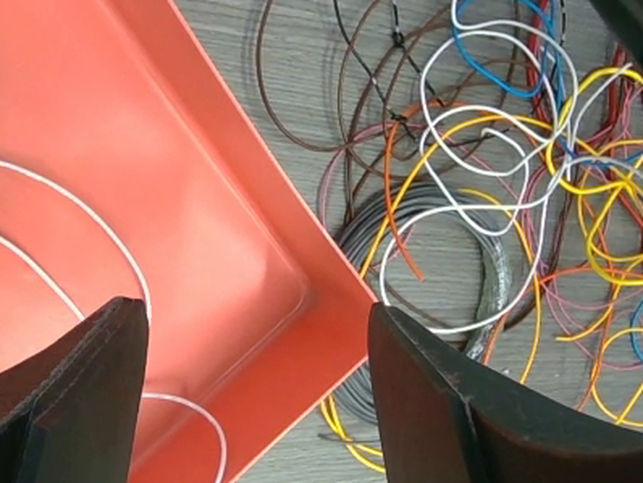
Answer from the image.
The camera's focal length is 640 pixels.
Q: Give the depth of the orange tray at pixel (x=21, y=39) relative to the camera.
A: 9.2 in
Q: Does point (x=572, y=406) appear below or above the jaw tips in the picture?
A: below
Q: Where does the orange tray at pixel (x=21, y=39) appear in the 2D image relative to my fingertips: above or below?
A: above
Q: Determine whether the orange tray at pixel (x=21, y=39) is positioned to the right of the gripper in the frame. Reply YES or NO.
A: NO
